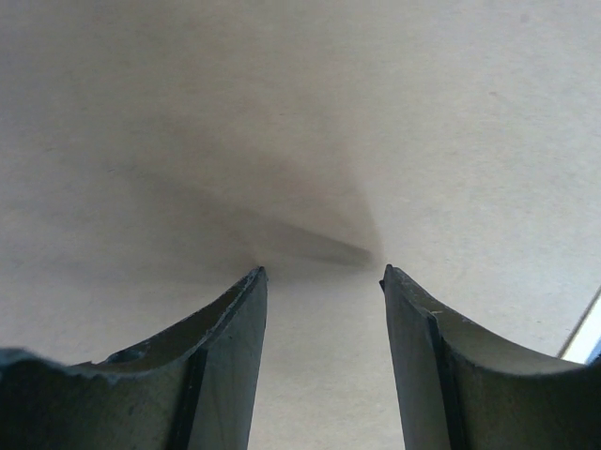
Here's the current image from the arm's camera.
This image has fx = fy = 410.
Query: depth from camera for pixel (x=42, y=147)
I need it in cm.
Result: 12.9 cm
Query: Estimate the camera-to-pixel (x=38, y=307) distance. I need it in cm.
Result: 15.1 cm
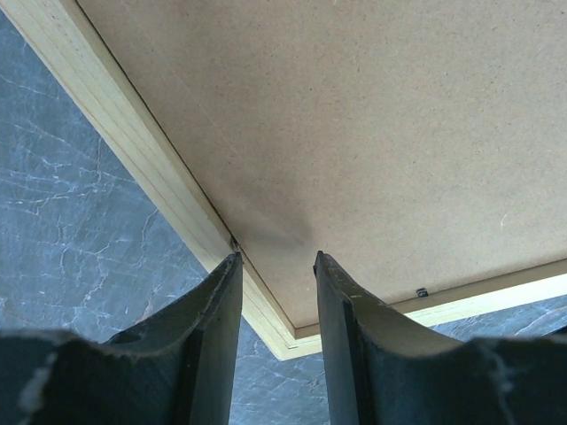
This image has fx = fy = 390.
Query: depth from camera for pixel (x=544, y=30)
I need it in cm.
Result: 10.9 cm
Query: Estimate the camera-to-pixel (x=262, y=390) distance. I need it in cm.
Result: 25.2 cm
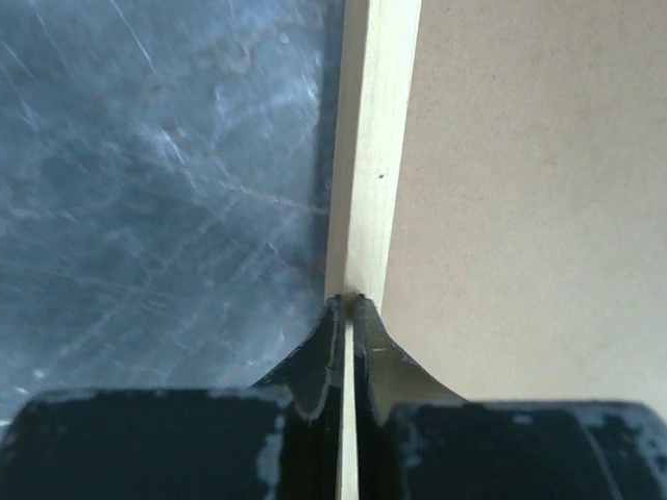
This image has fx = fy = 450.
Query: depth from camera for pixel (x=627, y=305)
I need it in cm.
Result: 23.8 cm
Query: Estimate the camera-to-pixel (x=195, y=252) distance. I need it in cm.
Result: 13.5 cm
